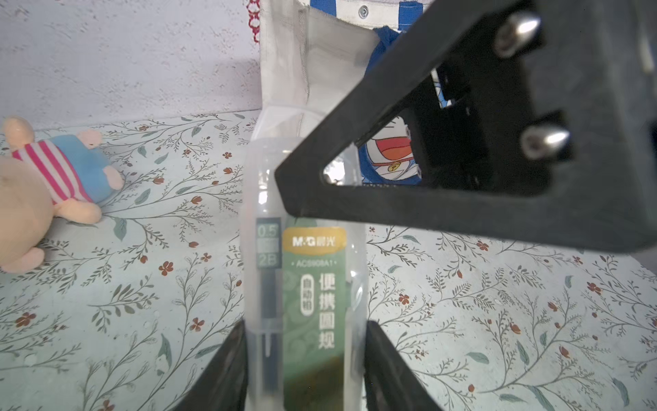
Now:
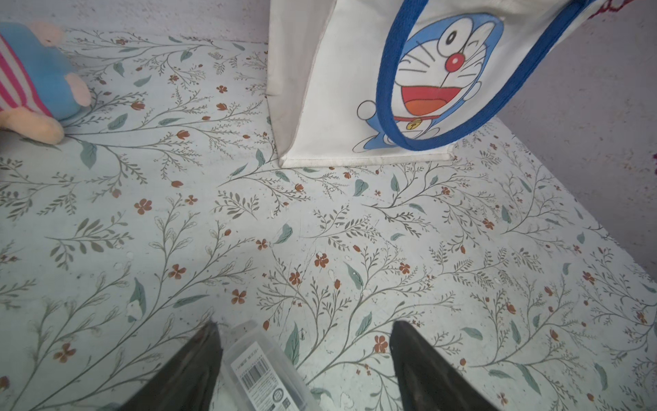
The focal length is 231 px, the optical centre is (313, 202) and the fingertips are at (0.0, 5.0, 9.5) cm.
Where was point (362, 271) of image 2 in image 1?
[364, 306]
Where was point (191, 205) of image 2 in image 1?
[206, 262]
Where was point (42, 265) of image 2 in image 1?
[85, 331]
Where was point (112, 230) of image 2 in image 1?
[141, 293]
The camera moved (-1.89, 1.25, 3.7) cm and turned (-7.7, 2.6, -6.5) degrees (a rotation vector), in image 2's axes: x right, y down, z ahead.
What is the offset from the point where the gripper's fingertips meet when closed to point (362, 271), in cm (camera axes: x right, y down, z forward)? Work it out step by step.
Same point in image 1: (364, 306)
Lens distortion: small
Corrected for the turn = (364, 306) rotated by (7.7, -2.6, 6.5) degrees = (341, 274)
Parallax in x = 341 - 362 = -21 px
Pixels from centre = 341 - 313 = 28 px
Depth = (focal length × move right - pixels from centre × move ahead) / parallax = (231 × (-1.89) - 28 × 3.7) / (-21) = (-436.59 - 103.6) / (-21) = -540.19 / (-21) = 25.7 cm
Right of the camera ≈ 5.6 cm
Down from the camera ≈ 7.2 cm
From the fingertips = (right, down, depth) - fingertips = (5.6, 7.2, 25.7) - (0.0, 5.0, 9.5) = (5.6, 2.2, 16.2) cm
If I closed now, would that point be between the fingertips? no
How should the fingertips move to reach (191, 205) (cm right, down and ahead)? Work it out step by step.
Same point in image 1: (206, 262)
Lens distortion: small, but non-square pixels can throw off triangulation
Estimated depth ≈ 25.5 cm
Right of the camera ≈ -13.3 cm
Down from the camera ≈ 0.3 cm
From the fingertips = (right, down, depth) - fingertips = (-13.3, 0.3, 25.5) - (0.0, 5.0, 9.5) = (-13.3, -4.7, 16.0) cm
If I closed now, would that point be between the fingertips? no
